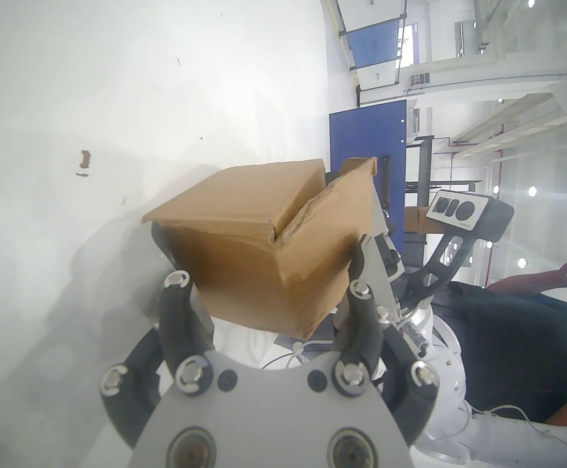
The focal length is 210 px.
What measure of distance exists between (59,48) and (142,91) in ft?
0.132

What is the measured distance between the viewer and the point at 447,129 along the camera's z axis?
5.340 meters

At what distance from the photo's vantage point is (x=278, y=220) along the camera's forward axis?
0.289 ft

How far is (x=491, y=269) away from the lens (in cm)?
478.9

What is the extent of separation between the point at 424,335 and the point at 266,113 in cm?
29.2

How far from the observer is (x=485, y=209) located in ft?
0.543

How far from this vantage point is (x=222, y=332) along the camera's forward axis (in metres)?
0.179

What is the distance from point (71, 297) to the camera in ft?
0.285

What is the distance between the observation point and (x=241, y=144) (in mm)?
200

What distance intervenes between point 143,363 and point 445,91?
6.397 m

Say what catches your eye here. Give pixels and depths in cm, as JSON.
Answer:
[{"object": "carton", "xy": [249, 199], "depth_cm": 10.6}, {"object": "smooth table", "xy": [89, 89], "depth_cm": 9.1}, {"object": "small brown scrap", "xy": [86, 158], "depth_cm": 9.1}]

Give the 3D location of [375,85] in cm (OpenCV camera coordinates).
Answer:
(241.8, -359.0, 496.6)

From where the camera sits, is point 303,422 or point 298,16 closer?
point 303,422

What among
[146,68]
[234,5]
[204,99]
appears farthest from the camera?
[234,5]

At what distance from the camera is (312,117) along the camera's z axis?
0.394 m

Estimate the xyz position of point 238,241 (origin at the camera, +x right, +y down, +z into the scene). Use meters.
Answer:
(-0.016, 0.004, 0.092)

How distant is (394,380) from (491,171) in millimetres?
8198
